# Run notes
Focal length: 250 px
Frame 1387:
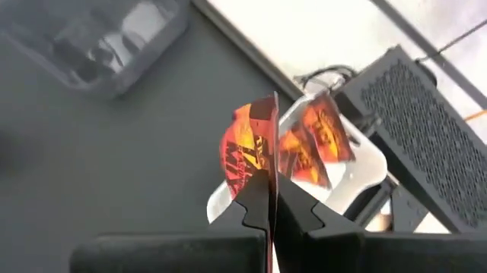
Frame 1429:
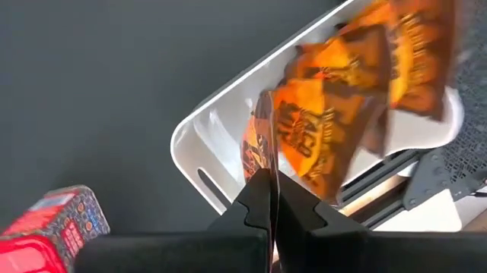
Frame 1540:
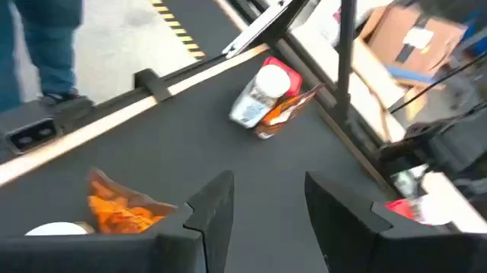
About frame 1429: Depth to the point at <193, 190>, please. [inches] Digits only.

10.6

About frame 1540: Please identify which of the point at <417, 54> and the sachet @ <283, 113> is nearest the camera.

sachet @ <283, 113>

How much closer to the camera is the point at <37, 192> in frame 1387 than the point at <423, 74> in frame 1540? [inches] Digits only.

64.7

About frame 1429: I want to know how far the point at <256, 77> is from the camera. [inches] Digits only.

9.4

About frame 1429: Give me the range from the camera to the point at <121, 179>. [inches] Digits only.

10.0

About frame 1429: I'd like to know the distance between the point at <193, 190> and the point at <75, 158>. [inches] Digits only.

4.7

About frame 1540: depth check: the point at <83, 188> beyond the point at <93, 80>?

No.

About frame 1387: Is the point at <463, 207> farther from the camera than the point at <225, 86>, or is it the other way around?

point at <463, 207>

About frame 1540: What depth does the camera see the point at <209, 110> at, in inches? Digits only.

15.7

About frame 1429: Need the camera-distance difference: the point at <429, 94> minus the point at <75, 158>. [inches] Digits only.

-3.7

